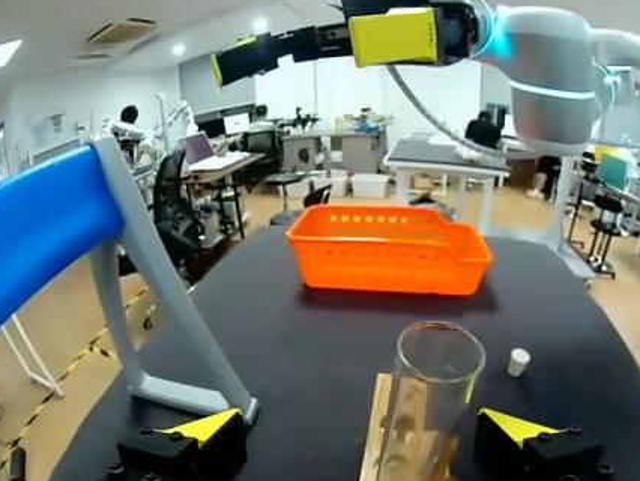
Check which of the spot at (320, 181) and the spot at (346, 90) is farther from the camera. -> The spot at (346, 90).
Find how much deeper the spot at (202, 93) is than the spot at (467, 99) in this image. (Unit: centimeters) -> About 102 cm.
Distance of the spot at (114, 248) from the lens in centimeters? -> About 23 cm.
